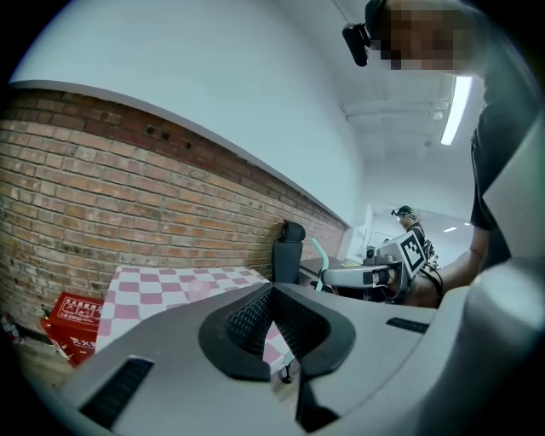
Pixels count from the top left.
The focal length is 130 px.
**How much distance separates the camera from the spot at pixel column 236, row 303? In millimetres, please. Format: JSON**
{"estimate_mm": 69}

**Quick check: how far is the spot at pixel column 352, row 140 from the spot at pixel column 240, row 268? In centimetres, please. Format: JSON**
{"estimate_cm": 234.9}

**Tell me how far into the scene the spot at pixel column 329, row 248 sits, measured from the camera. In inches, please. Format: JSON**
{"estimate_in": 82.9}

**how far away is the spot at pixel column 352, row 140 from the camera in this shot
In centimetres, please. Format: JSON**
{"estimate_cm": 168.1}

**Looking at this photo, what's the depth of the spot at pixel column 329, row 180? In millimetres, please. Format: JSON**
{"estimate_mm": 1263}

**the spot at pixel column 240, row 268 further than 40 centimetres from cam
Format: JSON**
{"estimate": true}

